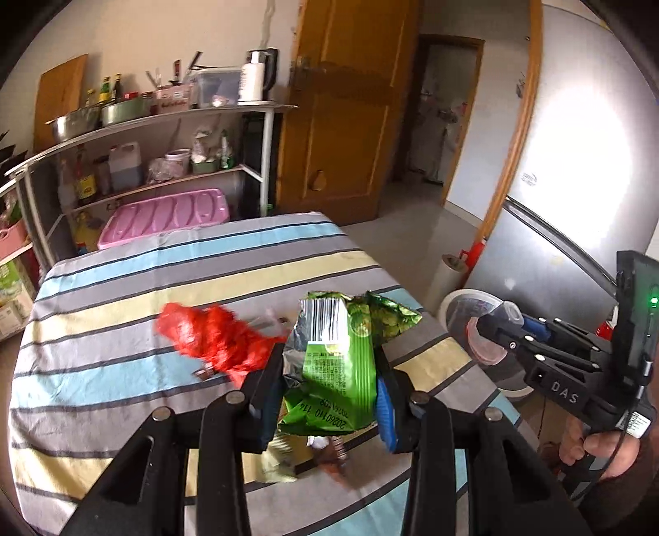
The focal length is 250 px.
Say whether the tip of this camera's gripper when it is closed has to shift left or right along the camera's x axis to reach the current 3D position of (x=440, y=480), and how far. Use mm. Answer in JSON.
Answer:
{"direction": "right", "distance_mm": 27}

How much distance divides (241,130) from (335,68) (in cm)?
59.3

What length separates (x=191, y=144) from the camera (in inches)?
40.22

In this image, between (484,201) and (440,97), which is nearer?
(484,201)

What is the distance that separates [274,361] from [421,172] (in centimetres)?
352.1

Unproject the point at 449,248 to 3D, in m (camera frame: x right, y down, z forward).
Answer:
(0.899, -0.254, 1.684)

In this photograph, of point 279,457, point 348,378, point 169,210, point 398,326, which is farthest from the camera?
point 169,210

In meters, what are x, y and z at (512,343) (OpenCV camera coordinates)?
(0.133, 0.043, 0.141)

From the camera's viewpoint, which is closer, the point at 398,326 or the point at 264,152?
the point at 398,326

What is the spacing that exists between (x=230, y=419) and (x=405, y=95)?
1.742 meters

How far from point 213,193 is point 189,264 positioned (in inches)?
32.89

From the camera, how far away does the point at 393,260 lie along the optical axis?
4.628 ft

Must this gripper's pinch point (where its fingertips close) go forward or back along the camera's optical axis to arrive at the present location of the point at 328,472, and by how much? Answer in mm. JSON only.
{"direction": "forward", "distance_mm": 26}

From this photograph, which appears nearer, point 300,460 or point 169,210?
point 300,460

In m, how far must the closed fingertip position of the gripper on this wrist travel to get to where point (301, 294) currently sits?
0.196

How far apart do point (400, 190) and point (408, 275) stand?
1.629 meters

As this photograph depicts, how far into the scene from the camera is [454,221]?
7.133 feet

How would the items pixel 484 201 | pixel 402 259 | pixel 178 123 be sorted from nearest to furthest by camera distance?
pixel 178 123, pixel 402 259, pixel 484 201

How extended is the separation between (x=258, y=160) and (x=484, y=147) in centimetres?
206.4

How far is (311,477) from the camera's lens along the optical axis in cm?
15.7

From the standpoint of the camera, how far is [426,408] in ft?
0.222

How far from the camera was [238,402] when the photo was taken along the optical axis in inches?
2.78

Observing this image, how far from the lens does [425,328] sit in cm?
30.4

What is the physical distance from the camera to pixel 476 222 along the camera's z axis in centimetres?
216.0

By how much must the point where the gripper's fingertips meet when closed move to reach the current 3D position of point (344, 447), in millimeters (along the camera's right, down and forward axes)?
(16, 104, 51)

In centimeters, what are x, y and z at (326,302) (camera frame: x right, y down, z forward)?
(0.0, 0.8, 10.0)

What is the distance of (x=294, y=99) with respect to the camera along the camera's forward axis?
915mm
